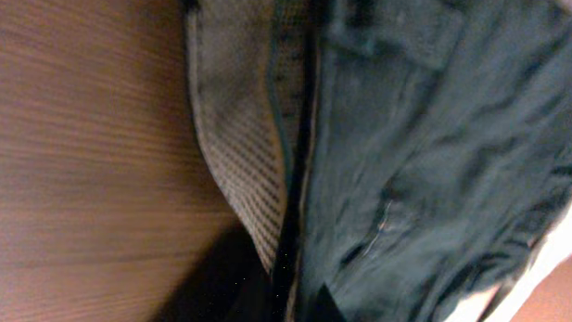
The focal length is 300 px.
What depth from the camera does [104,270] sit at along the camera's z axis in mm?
100

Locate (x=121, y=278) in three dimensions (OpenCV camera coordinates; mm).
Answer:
(-57, 41, 104)

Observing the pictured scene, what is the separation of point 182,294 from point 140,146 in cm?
6.8

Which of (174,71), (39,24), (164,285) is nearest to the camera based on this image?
(39,24)

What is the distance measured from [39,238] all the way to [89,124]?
0.119 ft

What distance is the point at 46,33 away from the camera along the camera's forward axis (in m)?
0.07

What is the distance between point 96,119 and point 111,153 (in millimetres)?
11

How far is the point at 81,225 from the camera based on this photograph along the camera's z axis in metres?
0.09

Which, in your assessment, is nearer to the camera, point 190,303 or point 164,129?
point 164,129

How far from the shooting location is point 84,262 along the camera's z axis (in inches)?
3.73

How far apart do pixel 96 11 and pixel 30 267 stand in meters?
0.07

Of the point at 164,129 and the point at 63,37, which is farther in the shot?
the point at 164,129

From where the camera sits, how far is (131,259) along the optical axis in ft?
0.34

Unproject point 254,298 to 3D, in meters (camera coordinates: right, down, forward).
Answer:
(-0.007, 0.031, 0.068)

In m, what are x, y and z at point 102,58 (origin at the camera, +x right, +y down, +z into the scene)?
(-0.046, -0.025, 0.075)

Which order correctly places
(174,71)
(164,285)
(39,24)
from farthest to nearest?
(164,285) → (174,71) → (39,24)

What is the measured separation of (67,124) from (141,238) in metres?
0.04

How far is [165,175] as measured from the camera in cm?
9.7

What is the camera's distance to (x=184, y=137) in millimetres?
96

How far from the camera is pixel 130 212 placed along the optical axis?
0.314ft

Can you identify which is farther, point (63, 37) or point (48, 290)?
point (48, 290)

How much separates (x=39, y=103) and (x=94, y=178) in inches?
0.93

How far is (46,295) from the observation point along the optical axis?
92 mm
